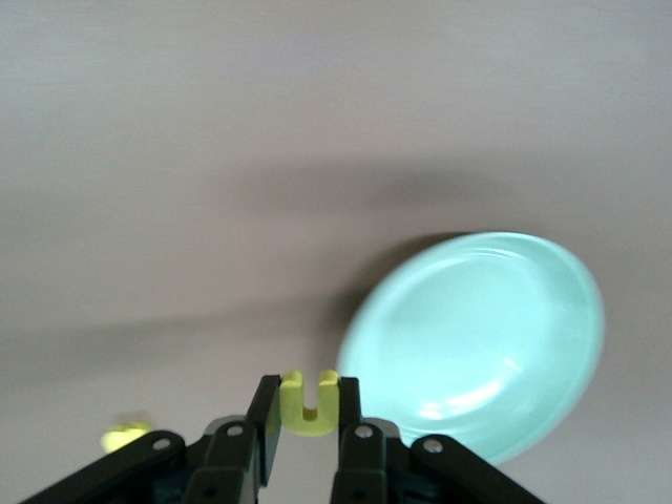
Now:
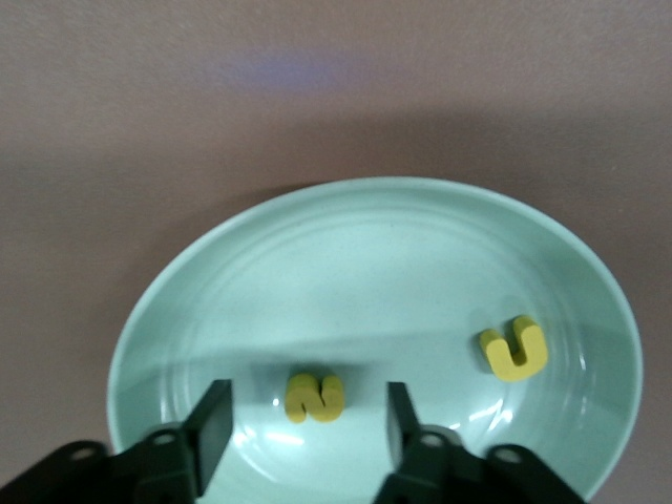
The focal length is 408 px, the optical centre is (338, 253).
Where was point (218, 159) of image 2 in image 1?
[401, 222]
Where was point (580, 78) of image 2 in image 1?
[567, 183]
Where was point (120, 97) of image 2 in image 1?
[359, 192]
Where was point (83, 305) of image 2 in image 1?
[312, 304]
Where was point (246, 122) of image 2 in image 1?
[417, 204]
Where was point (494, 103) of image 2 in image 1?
[530, 195]
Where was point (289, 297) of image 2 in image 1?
[428, 295]
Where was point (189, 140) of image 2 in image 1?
[388, 213]
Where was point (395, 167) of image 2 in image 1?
[484, 226]
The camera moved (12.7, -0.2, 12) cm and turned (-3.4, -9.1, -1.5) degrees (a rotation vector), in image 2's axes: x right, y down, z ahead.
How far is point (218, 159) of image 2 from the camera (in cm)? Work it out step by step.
Same point in image 1: (401, 222)
Lens distortion: small
Without the rotation = (401, 222) rotated by (3.4, 9.1, 1.5) degrees = (471, 198)
Shift in x = 471 - 218 = 253 px
Pixels from centre = 471 - 338 = 133 px
Depth = (focal length * move right - pixels from centre * move ahead) / shift = (408 * 12.7 - 133 * 12) / 253 = (5181.6 - 1596) / 253 = 3585.6 / 253 = 14.2 cm
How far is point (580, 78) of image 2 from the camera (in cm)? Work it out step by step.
Same point in image 1: (567, 183)
Lens distortion: small
Without the rotation = (567, 183) rotated by (3.4, 9.1, 1.5) degrees = (668, 156)
Shift in x = 668 - 580 = 88 px
Pixels from centre = 668 - 338 = 330 px
Depth = (focal length * move right - pixels from centre * move ahead) / shift = (408 * 12.7 - 330 * 12) / 88 = (5181.6 - 3960) / 88 = 1221.6 / 88 = 13.9 cm
